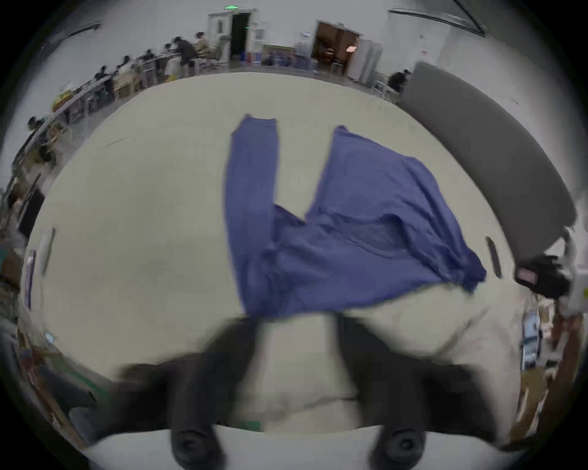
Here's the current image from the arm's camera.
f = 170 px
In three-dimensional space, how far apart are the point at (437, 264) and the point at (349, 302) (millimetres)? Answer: 214
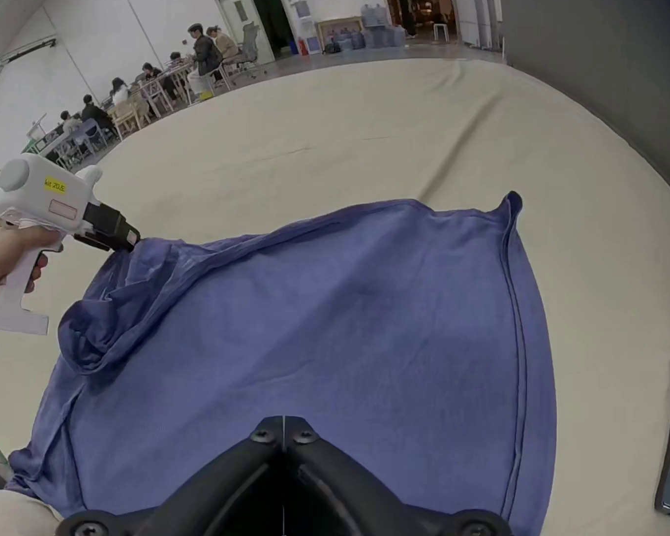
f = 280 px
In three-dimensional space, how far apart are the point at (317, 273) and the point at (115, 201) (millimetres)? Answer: 619
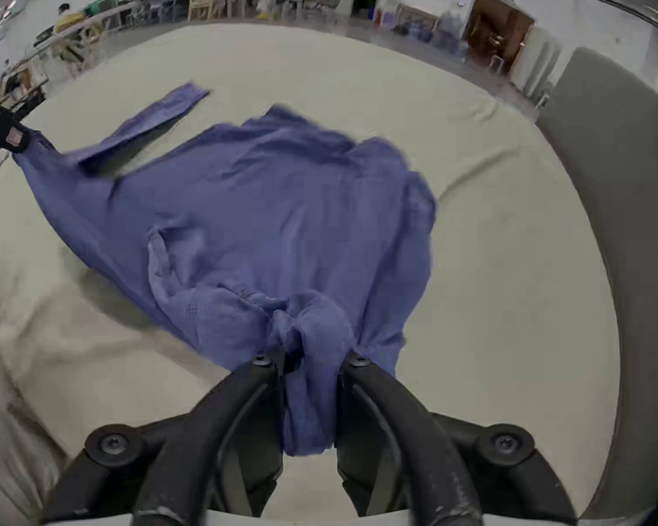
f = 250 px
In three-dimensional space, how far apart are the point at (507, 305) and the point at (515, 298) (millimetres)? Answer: 24
